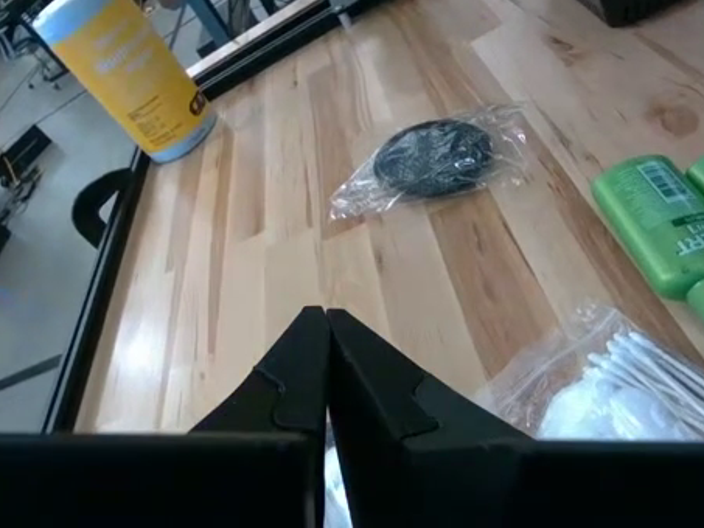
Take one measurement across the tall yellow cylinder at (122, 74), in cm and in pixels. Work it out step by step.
Physical size ≈ 10.0 cm
Edge pixels: (96, 97), (162, 42)
Size in the image = √((162 - 96)² + (97 - 42)²) = 86 px
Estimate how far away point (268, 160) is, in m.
0.522
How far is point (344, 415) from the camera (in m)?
0.087
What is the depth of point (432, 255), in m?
0.326
